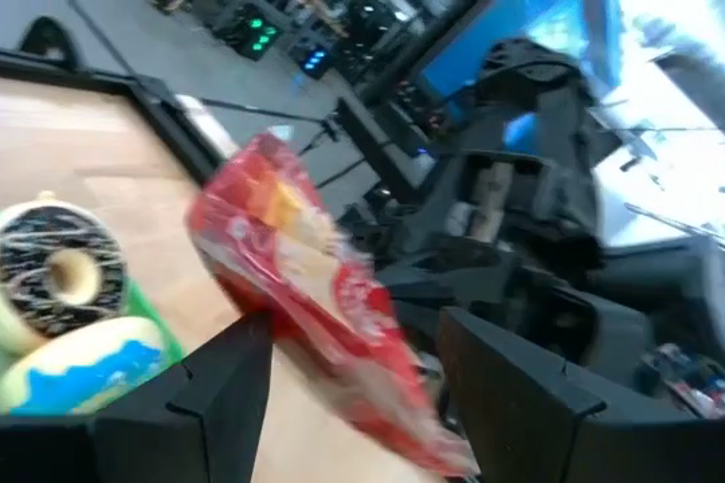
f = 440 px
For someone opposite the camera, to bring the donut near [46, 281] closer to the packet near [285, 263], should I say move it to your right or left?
Left.
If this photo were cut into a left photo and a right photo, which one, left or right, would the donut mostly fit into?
Left.
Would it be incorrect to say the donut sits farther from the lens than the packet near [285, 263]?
No.
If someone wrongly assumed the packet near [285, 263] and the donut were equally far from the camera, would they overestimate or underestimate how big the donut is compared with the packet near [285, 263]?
Underestimate.
